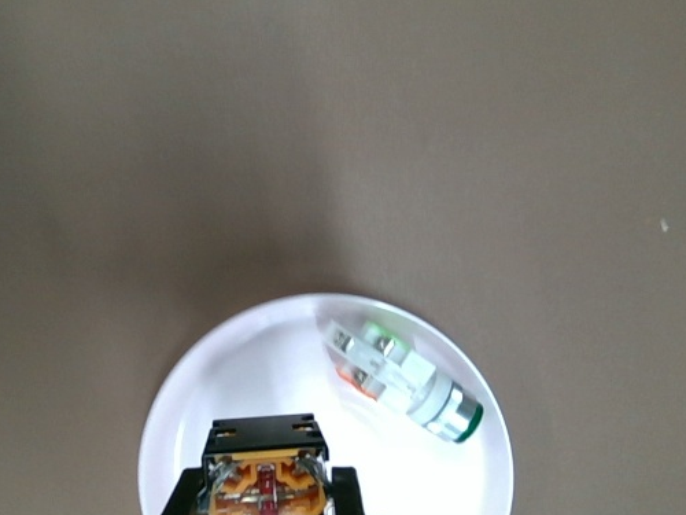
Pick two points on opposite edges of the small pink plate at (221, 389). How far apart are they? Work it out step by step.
Actual size ≈ 17.5 cm
Edges: (157, 396), (509, 440)
Size in pixels = √((509 − 157)² + (440 − 396)²) = 355 px
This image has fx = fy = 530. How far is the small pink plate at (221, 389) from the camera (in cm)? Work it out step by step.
Depth = focal length × actual size / size in pixels = 530 × 17.5 / 355 = 26.1 cm
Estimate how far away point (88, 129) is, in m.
0.273
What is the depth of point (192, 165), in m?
0.273
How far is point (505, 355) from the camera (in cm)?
27.6
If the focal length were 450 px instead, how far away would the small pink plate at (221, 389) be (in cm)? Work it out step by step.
Depth = focal length × actual size / size in pixels = 450 × 17.5 / 355 = 22.2 cm
